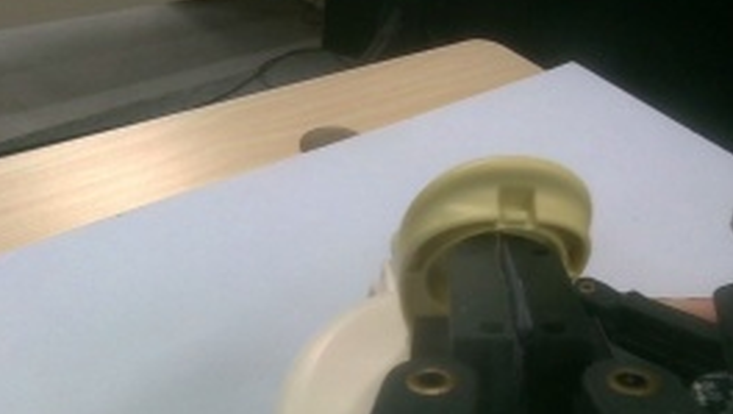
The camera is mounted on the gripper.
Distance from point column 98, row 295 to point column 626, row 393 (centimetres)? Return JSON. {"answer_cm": 26.2}
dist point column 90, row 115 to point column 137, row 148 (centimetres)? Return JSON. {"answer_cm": 127.9}
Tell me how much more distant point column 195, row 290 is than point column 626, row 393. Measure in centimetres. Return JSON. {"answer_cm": 22.3}
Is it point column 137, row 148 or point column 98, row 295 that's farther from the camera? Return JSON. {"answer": "point column 137, row 148"}
